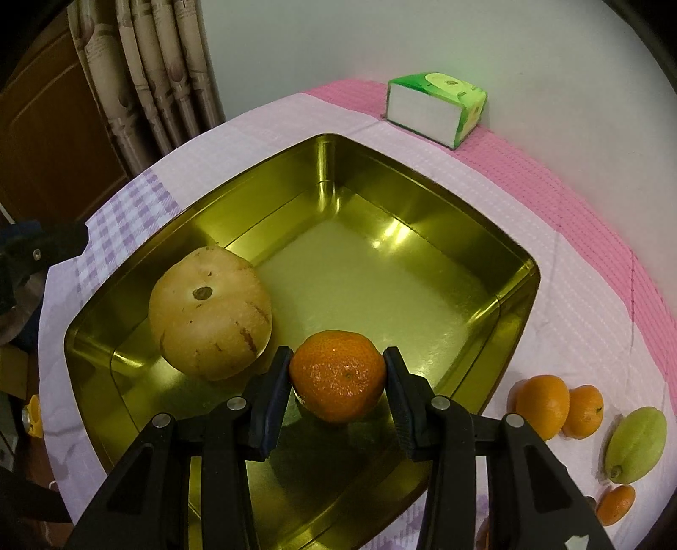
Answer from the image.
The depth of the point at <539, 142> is 9.4 in.
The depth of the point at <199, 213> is 5.3 in.
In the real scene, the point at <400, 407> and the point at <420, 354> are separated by 2.5 in, point to point.
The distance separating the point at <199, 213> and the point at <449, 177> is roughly 8.6 in.
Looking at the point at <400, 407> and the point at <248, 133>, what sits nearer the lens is the point at <400, 407>.
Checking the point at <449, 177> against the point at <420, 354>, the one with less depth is the point at <420, 354>.
